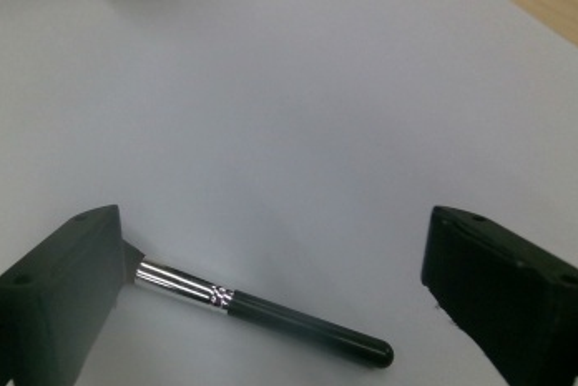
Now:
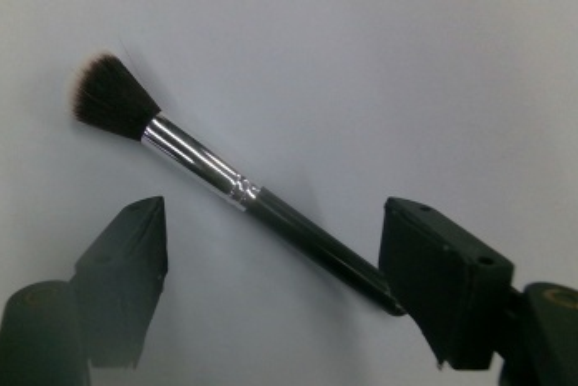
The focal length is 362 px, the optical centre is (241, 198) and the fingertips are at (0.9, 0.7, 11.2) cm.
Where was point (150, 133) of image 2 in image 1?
[140, 274]
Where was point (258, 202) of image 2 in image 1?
[234, 301]
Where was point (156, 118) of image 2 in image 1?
[143, 262]
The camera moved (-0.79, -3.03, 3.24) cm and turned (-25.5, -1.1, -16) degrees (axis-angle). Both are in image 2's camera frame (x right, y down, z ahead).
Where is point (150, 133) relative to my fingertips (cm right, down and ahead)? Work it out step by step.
In image 1: (140, 274)
Lens distortion: small
Corrected for the turn = (140, 274) rotated by (25.5, 1.1, 16) degrees = (151, 81)
Shift in y = 81 − 133 = -52 px
Pixels from centre = 81 − 198 = -117 px
Depth = (focal length × move down − pixels from centre × move ahead) / shift = (362 × (-3.03) − (-117) × 3.24) / (-52) = (-1096.86 − (-379.08)) / (-52) = -717.78 / (-52) = 13.8 cm
Right of the camera = (x − centre x) × depth / focal length = (150 − 241) × 13.8 / 362 = -3.5 cm
Down from the camera = (y − centre y) × depth / focal length = (133 − 198) × 13.8 / 362 = -2.5 cm
Offset = (right, down, depth) − fingertips = (-3.5, -2.5, 13.8) − (0.9, 0.7, 11.2) = (-4.4, -3.2, 2.6) cm
Is that point where the fingertips would close? no
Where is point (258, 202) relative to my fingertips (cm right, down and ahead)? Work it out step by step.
In image 1: (234, 301)
Lens distortion: small
Corrected for the turn = (234, 301) rotated by (25.5, 1.1, 16) degrees = (236, 134)
Shift in y = 134 − 202 = -68 px
Pixels from centre = 134 − 198 = -64 px
Depth = (focal length × move down − pixels from centre × move ahead) / shift = (362 × (-3.03) − (-64) × 3.24) / (-68) = (-1096.86 − (-207.36)) / (-68) = -889.5 / (-68) = 13.1 cm
Right of the camera = (x − centre x) × depth / focal length = (258 − 241) × 13.1 / 362 = 0.6 cm
Down from the camera = (y − centre y) × depth / focal length = (202 − 198) × 13.1 / 362 = 0.1 cm
Offset = (right, down, depth) − fingertips = (0.6, 0.1, 13.1) − (0.9, 0.7, 11.2) = (-0.3, -0.6, 1.9) cm
Is that point where the fingertips would close? no
